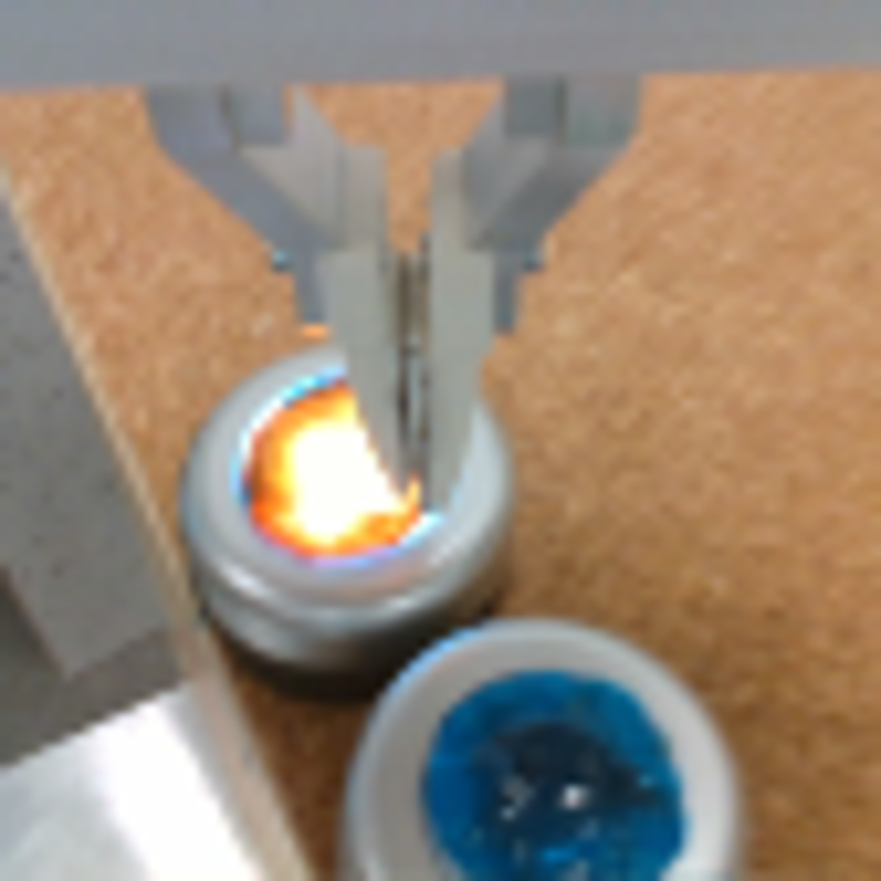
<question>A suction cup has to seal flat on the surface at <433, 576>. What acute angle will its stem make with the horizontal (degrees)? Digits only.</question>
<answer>50</answer>
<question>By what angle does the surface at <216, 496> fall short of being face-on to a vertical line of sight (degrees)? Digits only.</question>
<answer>16</answer>
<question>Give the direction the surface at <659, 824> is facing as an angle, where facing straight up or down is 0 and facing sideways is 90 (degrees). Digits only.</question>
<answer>28</answer>
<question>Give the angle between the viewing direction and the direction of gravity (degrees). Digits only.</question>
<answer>35</answer>
